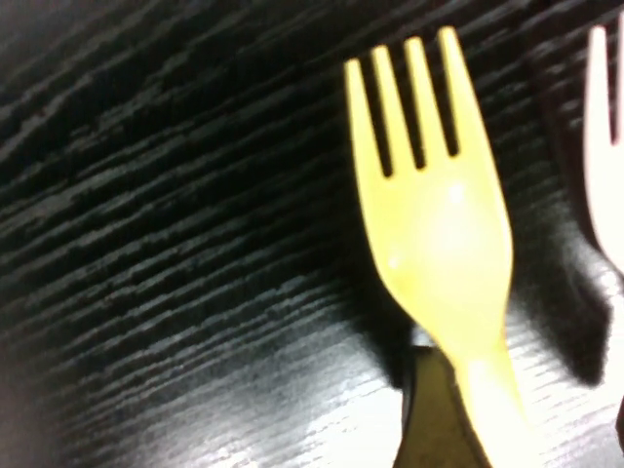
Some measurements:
At what distance from the camera does the spot at column 610, row 43 appear?
=> 11.4 cm.
At what distance from the camera does the spot at column 439, row 408 appear?
=> 8.7 cm.
At what distance from the camera does the black table at column 175, row 245 appear?
=> 12.4 cm.
At what distance from the camera does the spot at column 542, row 224 appear?
=> 12.5 cm.
At what distance from the camera does the spot at column 208, row 107 appear?
=> 11.5 cm.
At what distance from the camera does the spot at column 108, row 440 appear?
=> 14.0 cm.
How far is it from the spot at column 439, row 408 over to the spot at column 208, row 107?
=> 6.9 cm.
